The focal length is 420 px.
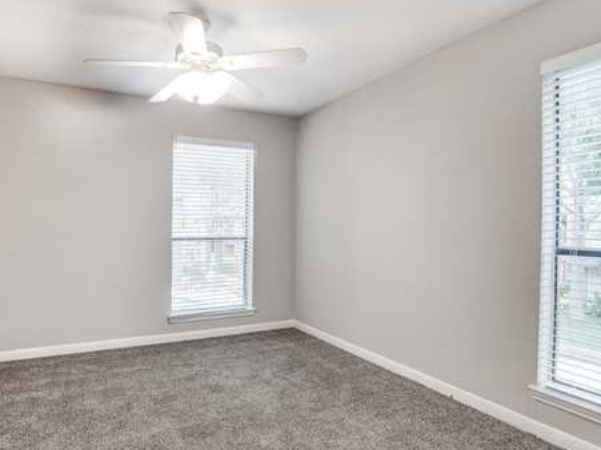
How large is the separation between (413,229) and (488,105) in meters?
1.02

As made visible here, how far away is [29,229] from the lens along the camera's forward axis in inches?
138

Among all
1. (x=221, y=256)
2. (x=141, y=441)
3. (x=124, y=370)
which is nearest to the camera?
(x=141, y=441)

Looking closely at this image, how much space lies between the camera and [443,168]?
314 centimetres

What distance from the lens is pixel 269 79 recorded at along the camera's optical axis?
3.65 meters

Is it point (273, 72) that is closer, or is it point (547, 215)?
point (547, 215)

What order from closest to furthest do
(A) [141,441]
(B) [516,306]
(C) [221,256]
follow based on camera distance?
(A) [141,441] → (B) [516,306] → (C) [221,256]

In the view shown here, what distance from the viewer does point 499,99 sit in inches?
109

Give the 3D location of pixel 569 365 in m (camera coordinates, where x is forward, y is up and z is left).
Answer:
(2.41, -0.78, -1.47)

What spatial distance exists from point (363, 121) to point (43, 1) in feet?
8.56

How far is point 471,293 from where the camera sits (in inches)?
115

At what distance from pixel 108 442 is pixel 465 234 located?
8.47 feet

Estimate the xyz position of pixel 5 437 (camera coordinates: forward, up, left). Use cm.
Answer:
(217, -120, 167)

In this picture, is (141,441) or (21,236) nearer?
(141,441)

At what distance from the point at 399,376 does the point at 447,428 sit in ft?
2.75

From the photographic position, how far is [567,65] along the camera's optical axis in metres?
2.40

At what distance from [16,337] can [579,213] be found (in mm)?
4262

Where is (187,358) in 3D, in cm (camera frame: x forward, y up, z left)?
(362, -120, 102)

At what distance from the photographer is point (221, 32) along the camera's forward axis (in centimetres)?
279

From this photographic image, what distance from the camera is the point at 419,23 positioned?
278 centimetres

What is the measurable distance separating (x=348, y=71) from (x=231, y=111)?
1.47 metres

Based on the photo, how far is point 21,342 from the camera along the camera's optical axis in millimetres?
3451

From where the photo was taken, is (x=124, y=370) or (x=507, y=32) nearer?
(x=507, y=32)
